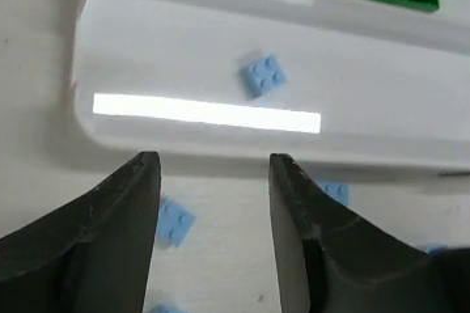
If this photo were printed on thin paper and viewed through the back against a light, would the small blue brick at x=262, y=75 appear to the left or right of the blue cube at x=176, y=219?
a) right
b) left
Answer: b) left
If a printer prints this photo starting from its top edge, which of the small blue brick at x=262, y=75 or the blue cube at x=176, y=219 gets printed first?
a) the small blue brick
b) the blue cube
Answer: a) the small blue brick
